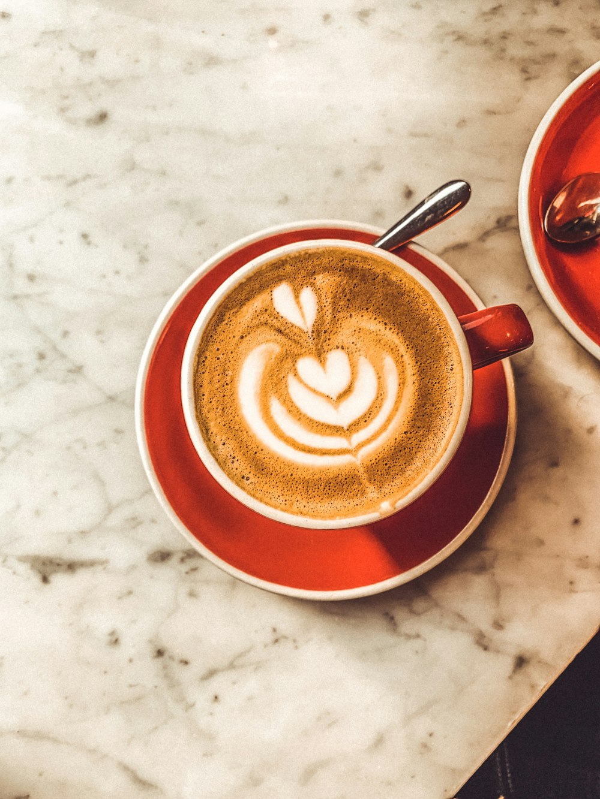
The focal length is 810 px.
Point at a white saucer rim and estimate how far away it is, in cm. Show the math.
Position in the image: (253, 578)
Edge pixels: (189, 277), (438, 561)
Span in pixels = √((438 - 189)² + (561 - 277)²) = 378 px
True span ≈ 14.9 cm
Depth = focal length · true span / span in pixels = 810 · 14.9 / 378 = 31.9 cm
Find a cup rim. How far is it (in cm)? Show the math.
Position in the image: (191, 400)
Edge pixels: (181, 395), (471, 373)
Span in pixels = √((471 - 181)² + (395 - 373)²) = 291 px
True span ≈ 10.5 cm
Depth = focal length · true span / span in pixels = 810 · 10.5 / 291 = 29.2 cm
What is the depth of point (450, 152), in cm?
35.2
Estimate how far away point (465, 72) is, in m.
0.354
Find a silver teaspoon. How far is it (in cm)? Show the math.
Position in the image: (426, 214)
Edge pixels: (374, 246), (469, 185)
Span in pixels = √((469 - 374)² + (246 - 185)²) = 113 px
True span ≈ 4.4 cm
Depth = focal length · true span / span in pixels = 810 · 4.4 / 113 = 31.5 cm
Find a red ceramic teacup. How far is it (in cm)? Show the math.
Position in the image: (333, 379)
Edge pixels: (186, 422), (527, 321)
Span in pixels = √((527 - 186)² + (422 - 321)²) = 356 px
True span ≈ 13.1 cm
Depth = focal length · true span / span in pixels = 810 · 13.1 / 356 = 29.8 cm
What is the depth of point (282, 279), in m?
0.301
